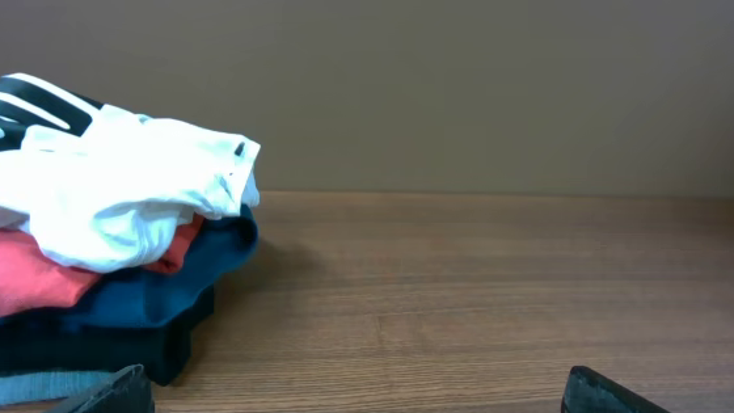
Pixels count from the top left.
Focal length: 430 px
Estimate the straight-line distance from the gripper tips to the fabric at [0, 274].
9.8 inches.

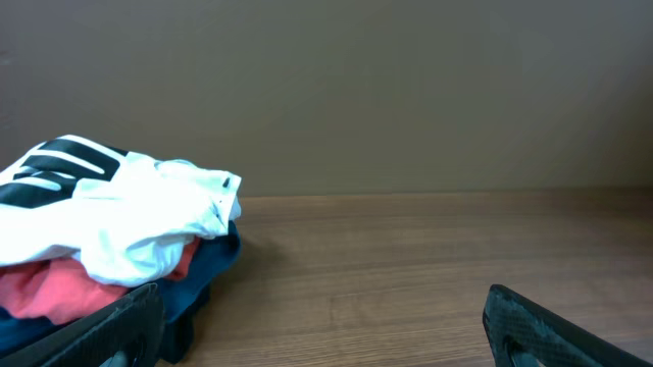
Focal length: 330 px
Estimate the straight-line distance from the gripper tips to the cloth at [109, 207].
11.2 inches.

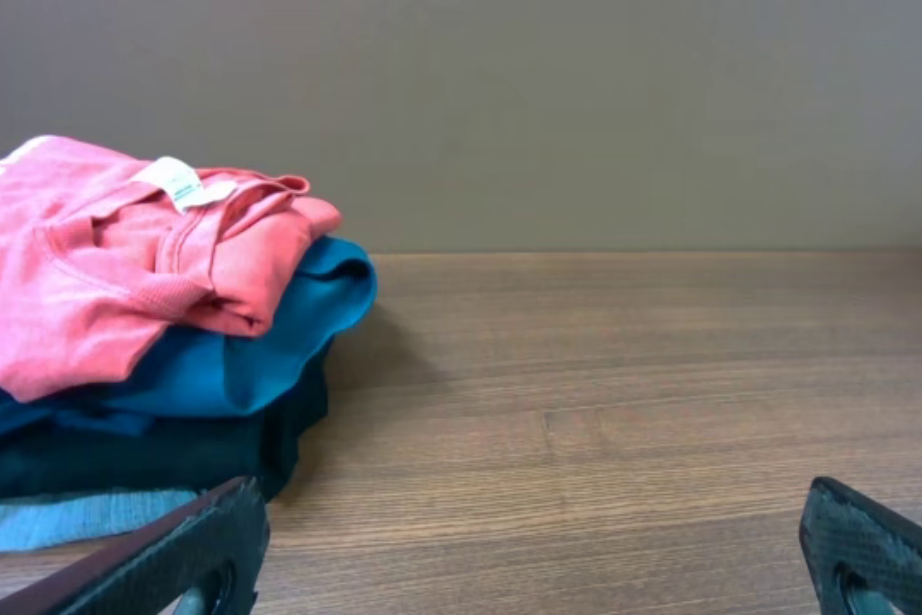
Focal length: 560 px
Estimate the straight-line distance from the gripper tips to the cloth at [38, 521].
12.2 inches.

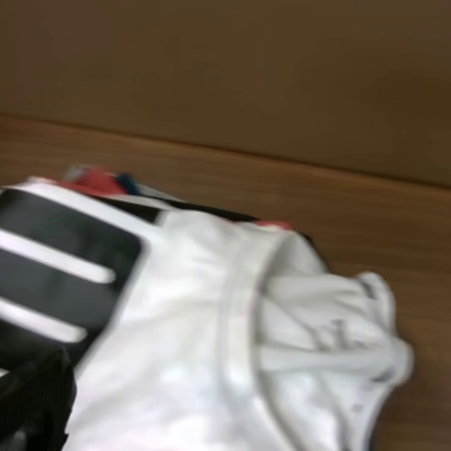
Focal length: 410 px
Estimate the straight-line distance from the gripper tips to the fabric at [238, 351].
4.9 inches.

